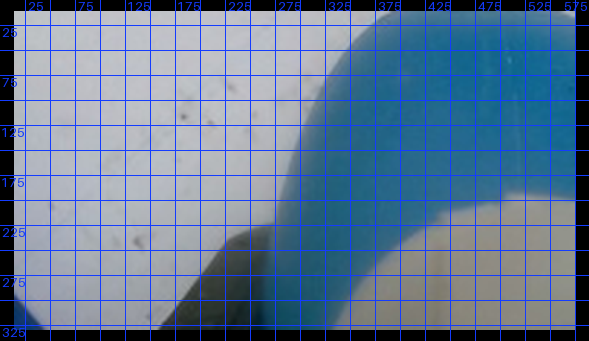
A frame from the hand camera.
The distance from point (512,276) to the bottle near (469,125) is 2.3 cm.
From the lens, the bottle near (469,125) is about 7.4 cm away.
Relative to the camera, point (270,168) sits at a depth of 36.5 cm.
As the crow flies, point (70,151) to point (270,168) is 12.1 cm.
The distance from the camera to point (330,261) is 7.5 cm.
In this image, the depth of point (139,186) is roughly 38.4 cm.
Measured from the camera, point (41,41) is 41.1 cm away.
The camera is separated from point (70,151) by 39.7 cm.
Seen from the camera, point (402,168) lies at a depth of 7.4 cm.
